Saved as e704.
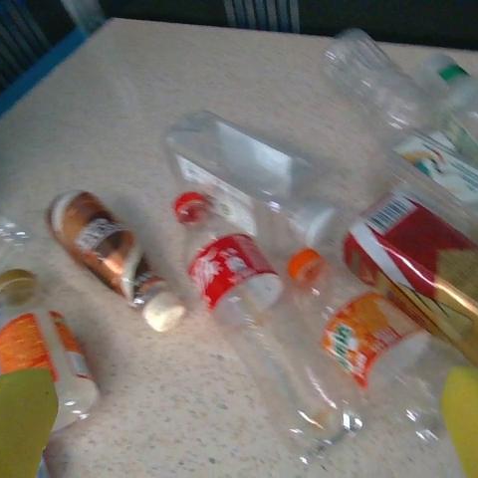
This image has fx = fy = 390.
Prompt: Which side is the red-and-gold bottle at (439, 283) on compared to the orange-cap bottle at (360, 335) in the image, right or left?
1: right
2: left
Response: 1: right

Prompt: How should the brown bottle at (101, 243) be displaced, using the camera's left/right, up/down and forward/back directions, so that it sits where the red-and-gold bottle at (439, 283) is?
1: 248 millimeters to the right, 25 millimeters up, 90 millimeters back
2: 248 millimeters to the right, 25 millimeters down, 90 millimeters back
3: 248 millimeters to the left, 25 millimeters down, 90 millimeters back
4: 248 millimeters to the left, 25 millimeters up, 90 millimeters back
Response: 2: 248 millimeters to the right, 25 millimeters down, 90 millimeters back

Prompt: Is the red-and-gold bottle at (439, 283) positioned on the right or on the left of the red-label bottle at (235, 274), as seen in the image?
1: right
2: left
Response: 1: right

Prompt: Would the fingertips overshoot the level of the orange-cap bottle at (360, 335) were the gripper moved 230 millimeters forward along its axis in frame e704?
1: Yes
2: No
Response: 1: Yes

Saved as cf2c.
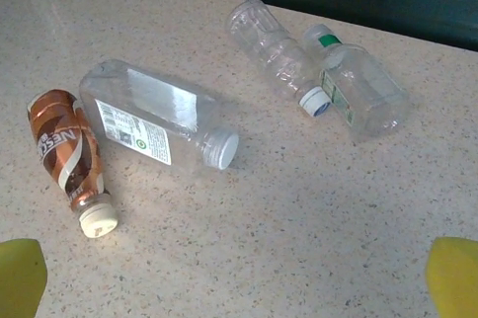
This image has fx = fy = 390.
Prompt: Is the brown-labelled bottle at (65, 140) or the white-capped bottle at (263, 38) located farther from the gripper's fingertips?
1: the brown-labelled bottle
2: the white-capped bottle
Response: 2: the white-capped bottle

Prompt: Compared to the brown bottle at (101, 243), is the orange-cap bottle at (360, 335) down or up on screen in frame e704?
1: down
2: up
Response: 1: down

